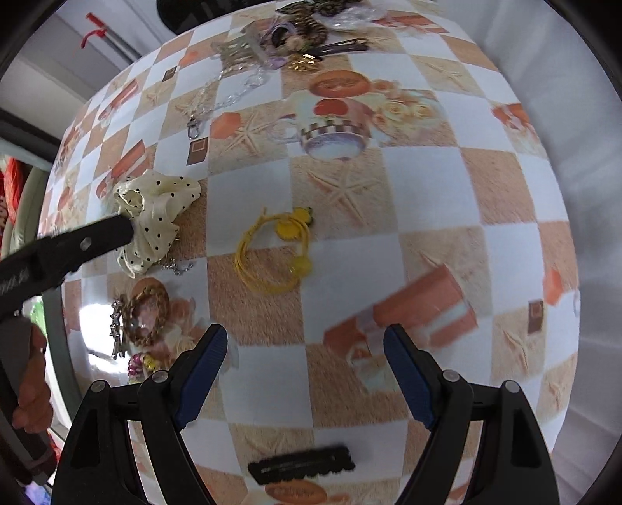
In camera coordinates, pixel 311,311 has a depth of 15.2 cm.
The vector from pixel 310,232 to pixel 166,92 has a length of 25.0 cm.
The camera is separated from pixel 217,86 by 18.0 cm.
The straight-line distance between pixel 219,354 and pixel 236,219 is 9.8 cm.
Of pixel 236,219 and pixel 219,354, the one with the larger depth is pixel 236,219.
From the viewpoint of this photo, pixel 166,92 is 19.1 cm away.
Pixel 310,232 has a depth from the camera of 15.6 cm.
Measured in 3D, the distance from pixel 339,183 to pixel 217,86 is 17.0 cm.
